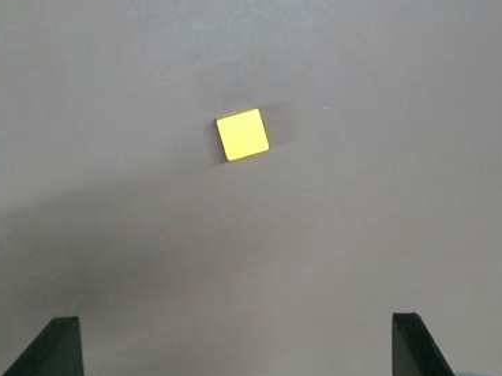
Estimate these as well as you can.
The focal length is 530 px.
> Would you say the yellow block seen at <243, 131> is wider than 8 cm?
No
> What is the distance between the camera and the yellow block seen at <243, 131> (centimetres)?
61.2 cm
